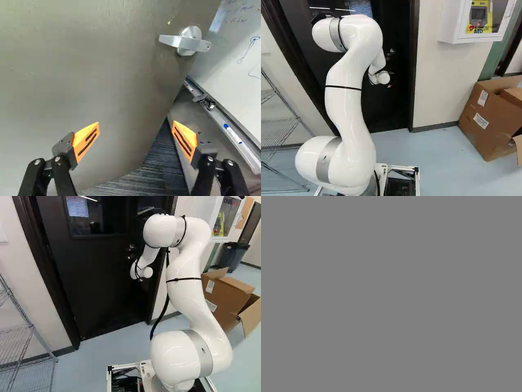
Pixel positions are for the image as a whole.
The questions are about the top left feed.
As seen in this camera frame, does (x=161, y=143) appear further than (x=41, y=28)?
Yes

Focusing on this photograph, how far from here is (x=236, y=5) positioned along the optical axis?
601mm

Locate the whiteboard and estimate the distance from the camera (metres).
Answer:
(240, 69), 0.539 metres

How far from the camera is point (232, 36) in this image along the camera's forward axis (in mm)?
612

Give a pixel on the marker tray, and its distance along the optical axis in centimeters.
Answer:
(218, 118), 57.8 centimeters

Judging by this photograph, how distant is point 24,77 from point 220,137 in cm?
106.0

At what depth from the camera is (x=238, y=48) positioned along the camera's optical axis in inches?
22.05

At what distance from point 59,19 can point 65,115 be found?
0.250m

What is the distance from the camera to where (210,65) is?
0.770 metres

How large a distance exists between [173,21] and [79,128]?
1.473ft

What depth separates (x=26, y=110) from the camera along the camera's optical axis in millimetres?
250

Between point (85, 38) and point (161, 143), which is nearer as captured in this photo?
point (85, 38)

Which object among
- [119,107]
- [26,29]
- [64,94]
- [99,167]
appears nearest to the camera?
[26,29]

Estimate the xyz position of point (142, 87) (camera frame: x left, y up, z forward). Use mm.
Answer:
(-29, 52, 354)

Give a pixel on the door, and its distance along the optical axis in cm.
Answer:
(102, 73), 27.4 cm

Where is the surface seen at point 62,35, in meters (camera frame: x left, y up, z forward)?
(0.148, 0.137, 0.197)

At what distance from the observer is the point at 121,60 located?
0.272 metres

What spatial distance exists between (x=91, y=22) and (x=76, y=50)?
0.067 meters

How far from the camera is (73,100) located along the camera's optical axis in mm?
287

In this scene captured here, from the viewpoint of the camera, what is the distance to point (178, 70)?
0.367 m
